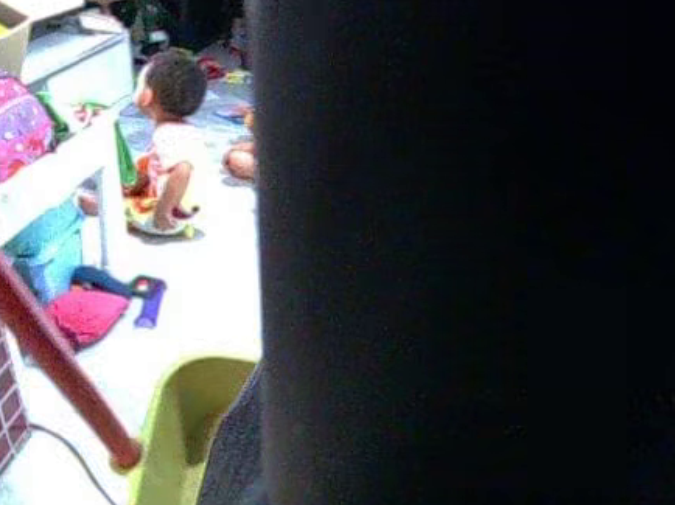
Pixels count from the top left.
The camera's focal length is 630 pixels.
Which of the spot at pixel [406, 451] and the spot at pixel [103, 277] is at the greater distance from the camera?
The spot at pixel [103, 277].
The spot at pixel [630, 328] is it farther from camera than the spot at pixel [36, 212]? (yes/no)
No.
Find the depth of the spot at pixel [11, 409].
About 40.0 inches.
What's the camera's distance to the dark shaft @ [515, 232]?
About 2.3 inches.
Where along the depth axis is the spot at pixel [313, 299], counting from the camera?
About 2.4 inches.
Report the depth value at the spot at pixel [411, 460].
About 2.6 inches.
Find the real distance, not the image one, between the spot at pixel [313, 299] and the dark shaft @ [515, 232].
About 0.8 inches.
